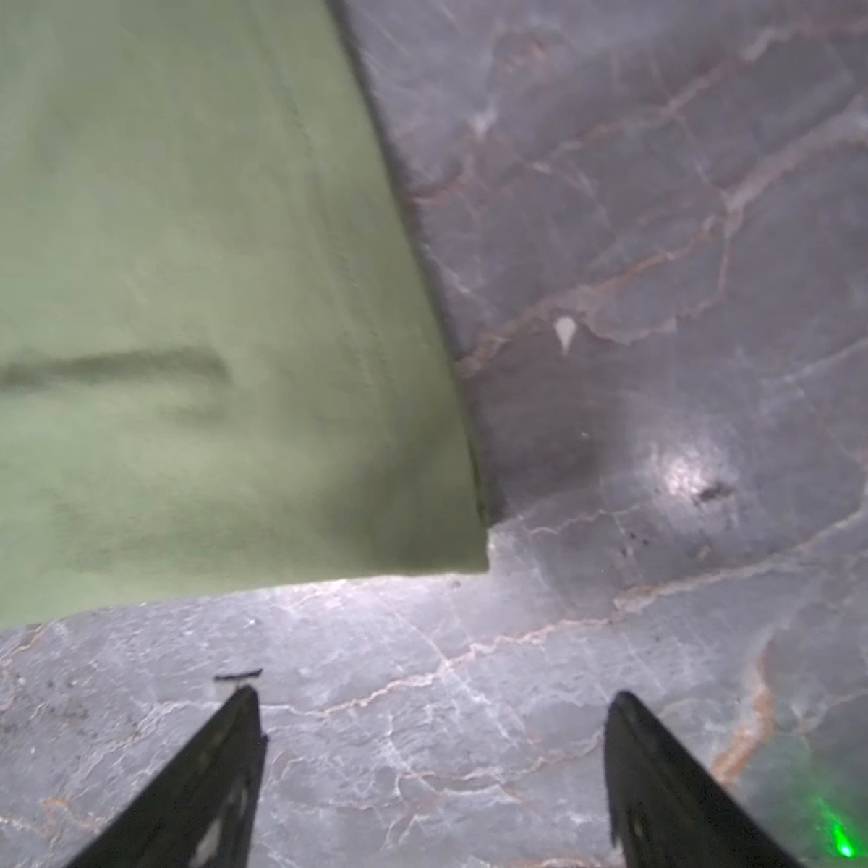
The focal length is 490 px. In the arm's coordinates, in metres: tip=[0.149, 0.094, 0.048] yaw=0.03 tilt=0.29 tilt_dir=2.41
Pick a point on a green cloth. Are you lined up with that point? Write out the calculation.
Green cloth: at (116, 387)
Where the gripper would land: (467, 588)
Error right in the picture ≈ -0.094 m
Error up in the picture ≈ 0.051 m
Picture right, in the arm's axes = (cos(yaw), sin(yaw)) = (cos(0.03), sin(0.03)) = (1.000, 0.030)
Picture up, in the arm's axes = (-sin(yaw), cos(yaw)) = (-0.030, 1.000)
Move = error right · picture right + error up · picture up = -0.094 · (1.000, 0.030) + 0.051 · (-0.030, 1.000) = (-0.096, 0.048) m
Target = tip + move = (0.149, 0.094) + (-0.096, 0.048) = (0.053, 0.142) m
Length of the move = √((-0.096)² + 0.048²) = 0.107 m
Lined up (within 0.02 m)? 0.107 ≥ 0.02, so no
